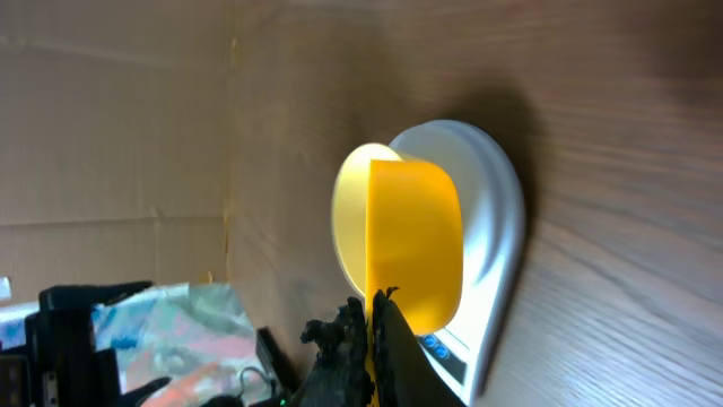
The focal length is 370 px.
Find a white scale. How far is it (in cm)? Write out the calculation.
Pixel: (445, 141)
Opposite edges: (448, 120), (486, 372)
Size in pixels = √((486 - 448)² + (372 - 120)²) = 255 px
Real size ≈ 20.5 cm
Distance from the camera = focal length · real size / size in pixels = 370 · 20.5 / 255 = 29.7 cm
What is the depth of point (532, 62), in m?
0.254
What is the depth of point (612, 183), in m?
0.214
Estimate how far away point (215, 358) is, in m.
1.149
